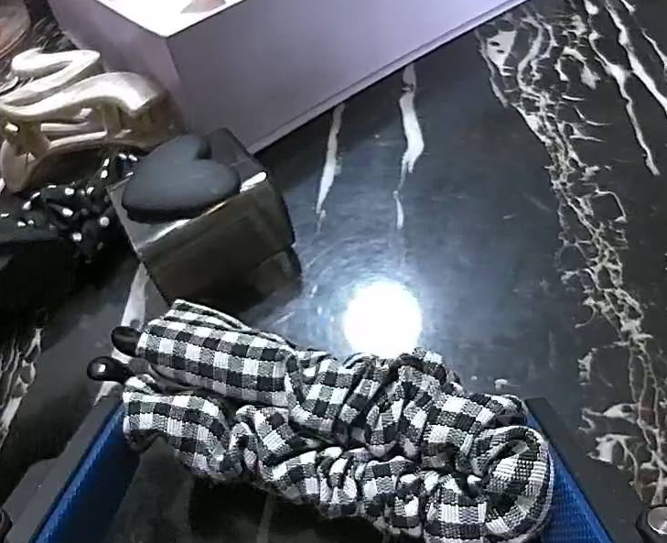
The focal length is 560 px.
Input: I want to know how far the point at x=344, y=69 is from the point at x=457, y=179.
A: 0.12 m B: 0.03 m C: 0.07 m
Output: C
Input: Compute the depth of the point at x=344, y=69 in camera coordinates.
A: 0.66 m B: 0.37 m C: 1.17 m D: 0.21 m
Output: D
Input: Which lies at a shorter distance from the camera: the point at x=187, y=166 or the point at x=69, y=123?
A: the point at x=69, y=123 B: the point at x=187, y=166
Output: B
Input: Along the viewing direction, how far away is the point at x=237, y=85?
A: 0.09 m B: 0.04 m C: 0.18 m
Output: C
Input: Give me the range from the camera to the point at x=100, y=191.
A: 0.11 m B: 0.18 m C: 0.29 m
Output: B
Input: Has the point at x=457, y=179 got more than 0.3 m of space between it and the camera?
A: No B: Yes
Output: A
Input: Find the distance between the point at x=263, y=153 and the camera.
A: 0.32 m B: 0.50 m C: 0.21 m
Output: C
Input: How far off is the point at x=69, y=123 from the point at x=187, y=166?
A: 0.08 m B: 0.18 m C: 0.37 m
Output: A
